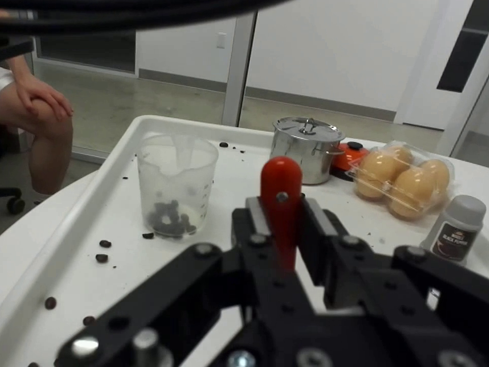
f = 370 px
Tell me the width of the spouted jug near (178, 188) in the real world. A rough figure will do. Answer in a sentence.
I'd say 3 inches.
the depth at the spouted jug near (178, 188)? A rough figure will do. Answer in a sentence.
The spouted jug near (178, 188) sits about 14 inches away.
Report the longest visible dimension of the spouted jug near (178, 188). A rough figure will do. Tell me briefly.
Around 4 inches, longest side.
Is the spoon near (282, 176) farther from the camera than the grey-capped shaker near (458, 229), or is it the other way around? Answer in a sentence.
The grey-capped shaker lies farther out.
